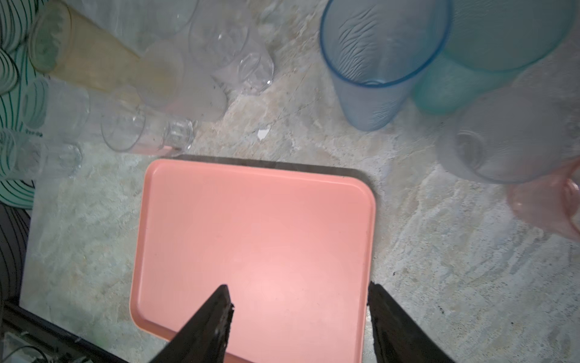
The depth of pixel 163,93 is 25.4 cm.
The depth of pixel 292,336 is 28.0 cm.
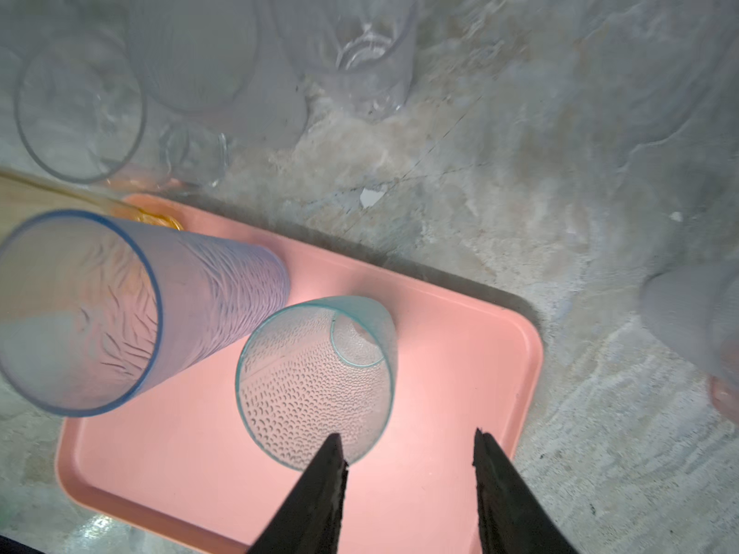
The depth of pixel 483,200 is 24.7 cm.
The depth of pixel 592,125 is 23.0 cm.
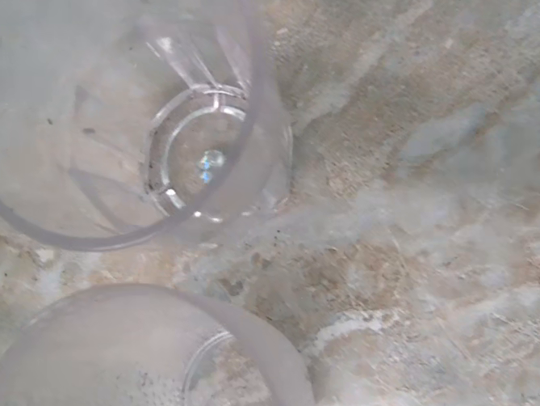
The depth of pixel 479,374 is 19.6 cm.
The depth of pixel 284,80 is 23.2 cm.
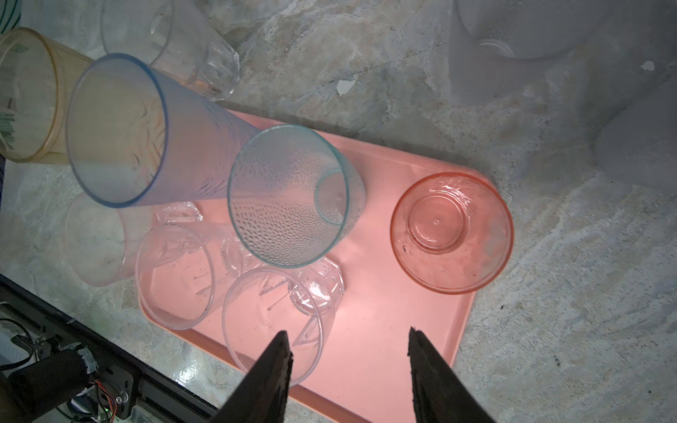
The depth of pixel 623,60 is 19.1 cm.
The depth of pixel 284,46 is 26.2 cm.
